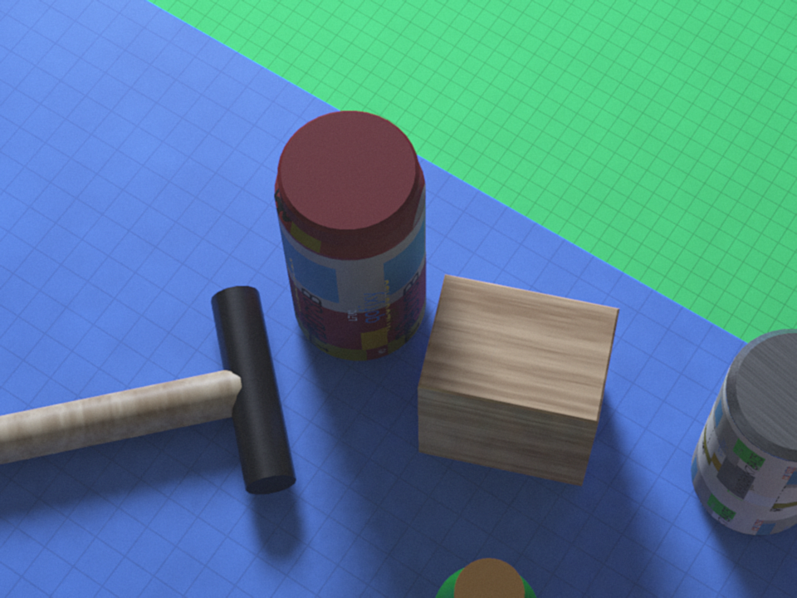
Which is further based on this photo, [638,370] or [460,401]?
[638,370]

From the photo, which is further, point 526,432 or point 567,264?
point 567,264

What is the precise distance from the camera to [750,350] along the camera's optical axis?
777 millimetres

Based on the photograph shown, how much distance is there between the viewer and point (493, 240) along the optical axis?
94.0cm

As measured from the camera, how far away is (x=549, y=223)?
185.8 centimetres

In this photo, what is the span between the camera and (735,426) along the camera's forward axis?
0.768 m

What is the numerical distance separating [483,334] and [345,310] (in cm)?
7.6

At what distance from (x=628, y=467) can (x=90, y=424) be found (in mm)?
283

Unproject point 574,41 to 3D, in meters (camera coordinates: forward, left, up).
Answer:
(1.958, -0.206, 0.301)

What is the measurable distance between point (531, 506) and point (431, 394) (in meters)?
0.106

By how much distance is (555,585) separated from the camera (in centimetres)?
85.7

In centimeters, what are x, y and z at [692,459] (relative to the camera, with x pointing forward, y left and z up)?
(87.4, -15.3, -8.4)

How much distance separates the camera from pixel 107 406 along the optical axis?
2.870 ft

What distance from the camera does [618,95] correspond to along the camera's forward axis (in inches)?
75.81

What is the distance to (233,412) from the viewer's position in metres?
0.879

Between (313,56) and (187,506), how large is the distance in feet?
3.758

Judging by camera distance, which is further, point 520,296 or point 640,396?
point 640,396
